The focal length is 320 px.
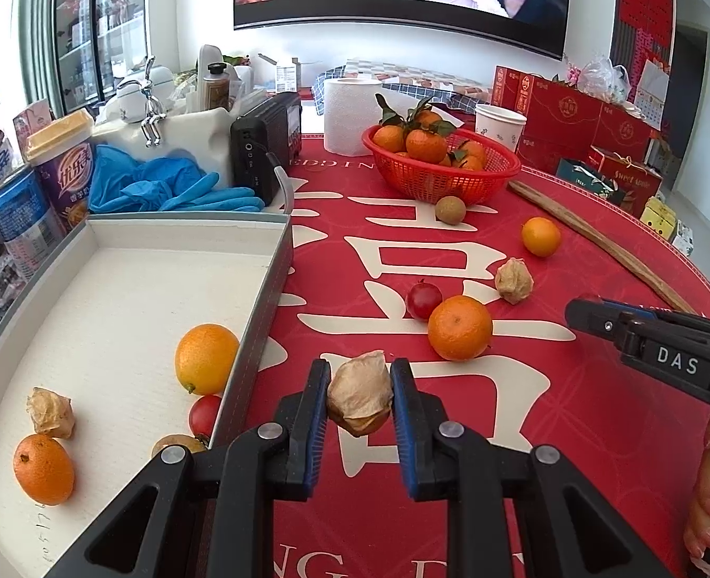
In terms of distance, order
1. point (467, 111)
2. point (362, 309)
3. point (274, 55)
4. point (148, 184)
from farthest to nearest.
point (274, 55) → point (467, 111) → point (148, 184) → point (362, 309)

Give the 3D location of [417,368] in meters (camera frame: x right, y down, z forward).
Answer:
(0.034, 0.044, 0.171)

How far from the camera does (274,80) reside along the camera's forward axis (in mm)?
1480

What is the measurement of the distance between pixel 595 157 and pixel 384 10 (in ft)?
4.201

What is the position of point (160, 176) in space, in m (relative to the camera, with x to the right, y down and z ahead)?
(-0.181, -0.104, 0.248)

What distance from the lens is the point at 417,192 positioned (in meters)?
0.293

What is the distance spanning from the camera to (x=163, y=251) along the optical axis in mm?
234

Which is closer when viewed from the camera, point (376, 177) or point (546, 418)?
point (546, 418)

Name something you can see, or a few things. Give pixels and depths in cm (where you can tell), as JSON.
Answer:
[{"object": "papery tan husk fruit", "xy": [360, 392], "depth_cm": 10.0}, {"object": "tangerine", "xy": [43, 468]}, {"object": "white tray", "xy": [120, 297], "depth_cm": 19.6}, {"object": "cherry tomato", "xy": [204, 414], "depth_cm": 12.3}]

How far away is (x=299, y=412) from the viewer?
84mm

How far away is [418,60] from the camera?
4.753ft

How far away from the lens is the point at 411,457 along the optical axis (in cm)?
6.9

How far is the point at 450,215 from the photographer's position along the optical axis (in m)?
0.270

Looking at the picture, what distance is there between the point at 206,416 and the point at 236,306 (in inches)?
3.42

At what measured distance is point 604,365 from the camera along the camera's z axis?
0.551ft

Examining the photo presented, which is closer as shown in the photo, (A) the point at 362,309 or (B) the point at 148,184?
(A) the point at 362,309

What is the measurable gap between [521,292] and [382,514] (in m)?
0.161

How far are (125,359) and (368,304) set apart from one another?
161mm
